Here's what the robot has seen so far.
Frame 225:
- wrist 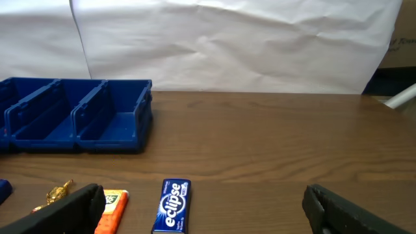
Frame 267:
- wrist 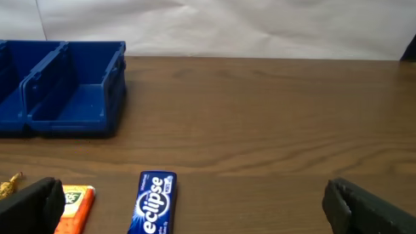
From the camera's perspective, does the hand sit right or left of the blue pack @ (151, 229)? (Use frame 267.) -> Right.
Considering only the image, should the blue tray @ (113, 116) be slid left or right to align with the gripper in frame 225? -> Right.
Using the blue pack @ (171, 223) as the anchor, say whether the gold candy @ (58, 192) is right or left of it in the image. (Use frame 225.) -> Left.
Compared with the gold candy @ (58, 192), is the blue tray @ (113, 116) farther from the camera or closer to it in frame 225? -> Farther.
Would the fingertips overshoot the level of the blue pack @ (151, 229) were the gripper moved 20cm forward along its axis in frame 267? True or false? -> True.
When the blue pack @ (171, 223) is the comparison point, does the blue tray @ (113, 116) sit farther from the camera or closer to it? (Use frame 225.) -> Farther.
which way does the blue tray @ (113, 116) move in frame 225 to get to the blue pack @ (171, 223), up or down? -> Down.
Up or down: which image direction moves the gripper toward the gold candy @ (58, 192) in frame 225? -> Down.
